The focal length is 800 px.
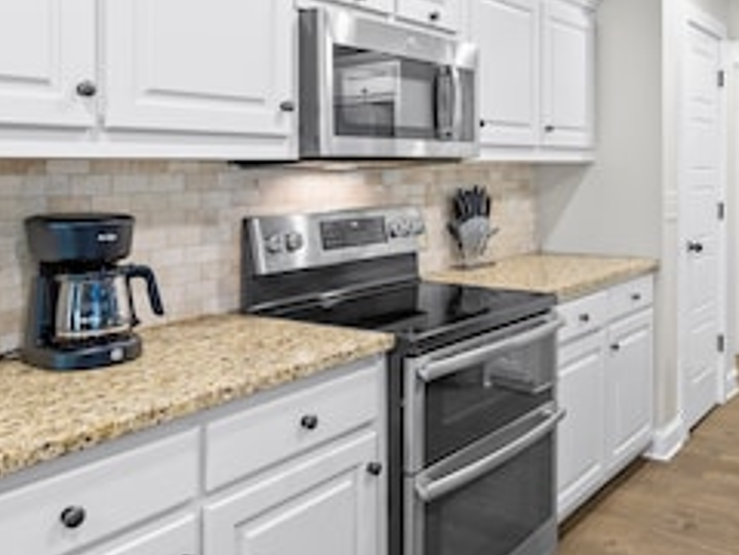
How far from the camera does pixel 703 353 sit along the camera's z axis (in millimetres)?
4099

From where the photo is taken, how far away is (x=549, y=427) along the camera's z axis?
2669 mm

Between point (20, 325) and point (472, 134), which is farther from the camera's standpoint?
point (472, 134)

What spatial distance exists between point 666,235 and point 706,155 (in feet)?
2.40

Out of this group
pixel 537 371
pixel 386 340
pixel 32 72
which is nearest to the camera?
pixel 32 72

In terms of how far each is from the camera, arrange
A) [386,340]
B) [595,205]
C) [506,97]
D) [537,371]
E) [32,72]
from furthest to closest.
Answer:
1. [595,205]
2. [506,97]
3. [537,371]
4. [386,340]
5. [32,72]

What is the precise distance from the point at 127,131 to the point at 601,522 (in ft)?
7.49

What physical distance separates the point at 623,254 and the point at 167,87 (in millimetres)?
2390

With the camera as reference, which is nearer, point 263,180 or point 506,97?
point 263,180

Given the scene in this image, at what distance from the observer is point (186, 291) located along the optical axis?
7.94ft

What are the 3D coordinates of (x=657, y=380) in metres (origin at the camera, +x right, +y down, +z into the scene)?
(1.37, 0.48, 3.70)

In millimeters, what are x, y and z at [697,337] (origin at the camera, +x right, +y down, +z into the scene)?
(1718, 314, 4011)

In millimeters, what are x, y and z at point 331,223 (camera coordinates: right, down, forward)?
(-104, -193, 2738)

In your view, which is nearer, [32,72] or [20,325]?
[32,72]

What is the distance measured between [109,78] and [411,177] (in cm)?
150

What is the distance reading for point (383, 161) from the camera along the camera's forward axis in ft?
9.05

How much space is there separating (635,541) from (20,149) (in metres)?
2.41

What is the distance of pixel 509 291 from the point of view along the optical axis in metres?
2.75

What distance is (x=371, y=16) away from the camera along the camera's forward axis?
2399mm

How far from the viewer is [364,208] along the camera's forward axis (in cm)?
293

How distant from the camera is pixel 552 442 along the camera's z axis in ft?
8.93

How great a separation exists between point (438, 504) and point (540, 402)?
0.56m

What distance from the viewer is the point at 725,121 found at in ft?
14.0
